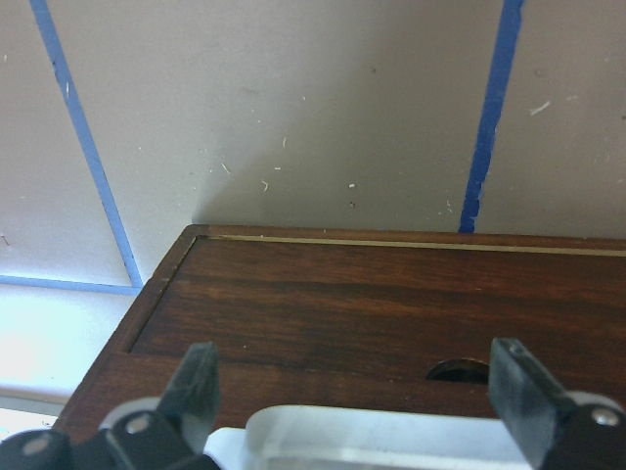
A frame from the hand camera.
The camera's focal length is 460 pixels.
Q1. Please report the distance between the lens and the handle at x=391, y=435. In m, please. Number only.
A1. 0.173

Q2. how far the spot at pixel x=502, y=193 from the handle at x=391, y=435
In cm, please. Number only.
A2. 15.6

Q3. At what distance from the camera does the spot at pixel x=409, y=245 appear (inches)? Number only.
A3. 11.1

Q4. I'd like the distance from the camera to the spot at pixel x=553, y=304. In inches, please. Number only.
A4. 9.6

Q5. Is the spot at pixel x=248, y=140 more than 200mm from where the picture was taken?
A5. Yes.

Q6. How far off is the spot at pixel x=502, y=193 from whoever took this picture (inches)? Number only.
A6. 10.4

